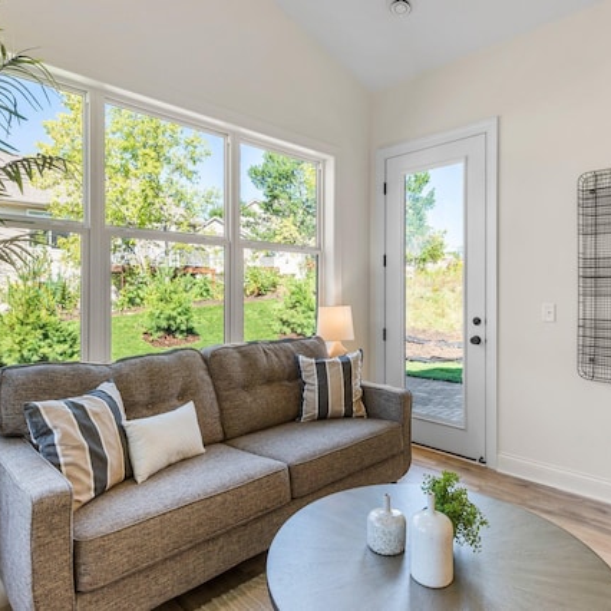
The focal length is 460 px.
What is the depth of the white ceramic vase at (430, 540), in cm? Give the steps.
Edges: (430, 493), (430, 589)
Physical size ≈ 25.5 cm
Size in the image = 589 − 493 = 96 px
Distance from the camera = focal length × physical size / size in the image = 460 × 25.5 / 96 = 122.2 cm
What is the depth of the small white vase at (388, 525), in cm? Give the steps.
Edges: (385, 492), (385, 556)
Physical size ≈ 19.0 cm
Size in the image = 556 − 492 = 64 px
Distance from the camera = focal length × physical size / size in the image = 460 × 19.0 / 64 = 136.6 cm
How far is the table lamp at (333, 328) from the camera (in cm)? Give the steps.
Edges: (335, 305), (335, 357)
Physical size ≈ 38.0 cm
Size in the image = 357 − 305 = 52 px
Distance from the camera = focal length × physical size / size in the image = 460 × 38.0 / 52 = 336.2 cm
